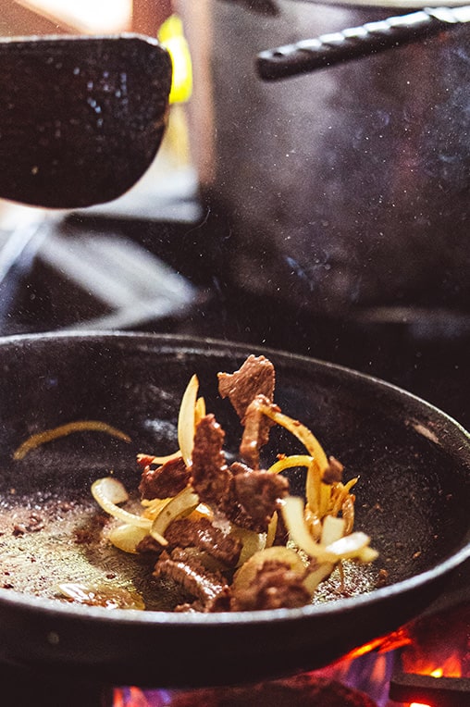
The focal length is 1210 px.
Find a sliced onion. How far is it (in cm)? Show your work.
Pixel: (66, 432)
Endpoints: (14, 452), (124, 432)
Apparent size = √((124 − 14)² + (452 − 432)²) = 112 px
Real size ≈ 6.2 cm
Distance from the camera = focal length × real size / apparent size = 1210 × 6.2 / 112 = 67.0 cm
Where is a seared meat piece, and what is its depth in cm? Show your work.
Pixel: (244, 399)
Endpoints: (248, 356), (253, 467)
Apparent size = √((253 − 248)² + (467 − 356)²) = 111 px
Real size ≈ 5.3 cm
Distance from the camera = focal length × real size / apparent size = 1210 × 5.3 / 111 = 57.8 cm
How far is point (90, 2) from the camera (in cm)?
71.5
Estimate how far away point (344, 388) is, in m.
0.646
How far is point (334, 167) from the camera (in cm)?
74.1
